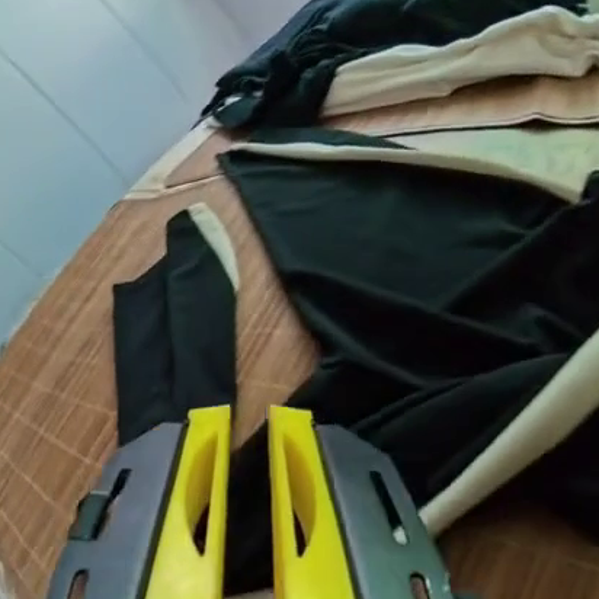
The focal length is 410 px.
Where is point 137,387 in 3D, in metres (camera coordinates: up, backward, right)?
(-0.097, -0.445, -0.189)

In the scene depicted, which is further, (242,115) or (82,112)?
(82,112)

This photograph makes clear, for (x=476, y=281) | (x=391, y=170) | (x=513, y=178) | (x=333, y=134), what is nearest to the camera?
(x=476, y=281)

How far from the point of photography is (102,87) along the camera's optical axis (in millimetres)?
1482

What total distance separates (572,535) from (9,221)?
1601mm

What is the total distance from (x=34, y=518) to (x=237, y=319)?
345 mm

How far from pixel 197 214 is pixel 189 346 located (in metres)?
0.308

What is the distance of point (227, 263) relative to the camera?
21.20 inches

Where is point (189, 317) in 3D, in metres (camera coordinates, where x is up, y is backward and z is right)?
(-0.019, -0.480, -0.130)

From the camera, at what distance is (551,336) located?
0.263 meters

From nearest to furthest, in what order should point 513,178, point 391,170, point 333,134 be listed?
point 513,178 → point 391,170 → point 333,134

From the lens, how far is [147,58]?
163.4 cm

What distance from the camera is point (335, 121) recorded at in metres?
0.732

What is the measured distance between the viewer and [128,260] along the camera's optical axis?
725mm

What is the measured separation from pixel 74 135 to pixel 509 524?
5.656 ft

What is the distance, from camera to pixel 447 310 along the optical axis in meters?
0.321

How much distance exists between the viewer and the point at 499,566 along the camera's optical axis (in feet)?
0.592

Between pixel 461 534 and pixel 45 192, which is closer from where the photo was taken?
pixel 461 534

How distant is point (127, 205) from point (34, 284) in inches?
25.56

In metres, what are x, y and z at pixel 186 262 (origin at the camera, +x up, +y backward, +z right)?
(0.055, -0.564, -0.154)

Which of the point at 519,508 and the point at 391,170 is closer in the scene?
the point at 519,508

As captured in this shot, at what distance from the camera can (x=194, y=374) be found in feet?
1.355

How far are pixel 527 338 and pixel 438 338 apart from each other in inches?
2.62
